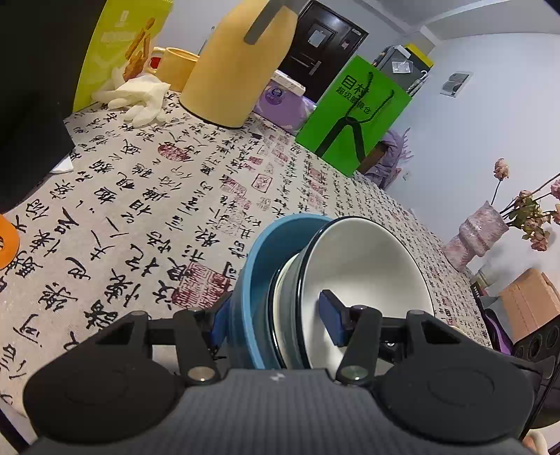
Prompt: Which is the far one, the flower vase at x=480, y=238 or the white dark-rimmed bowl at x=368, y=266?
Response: I think the flower vase.

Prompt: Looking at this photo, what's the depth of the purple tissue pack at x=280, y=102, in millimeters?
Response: Close to 599 mm.

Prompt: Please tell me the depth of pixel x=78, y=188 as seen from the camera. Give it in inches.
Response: 7.4 in or so.

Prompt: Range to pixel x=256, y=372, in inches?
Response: Maybe 2.4 in.

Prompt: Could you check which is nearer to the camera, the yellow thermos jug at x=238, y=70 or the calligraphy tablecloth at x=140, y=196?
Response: Should be the calligraphy tablecloth.

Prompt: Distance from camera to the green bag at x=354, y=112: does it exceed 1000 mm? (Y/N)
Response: N.

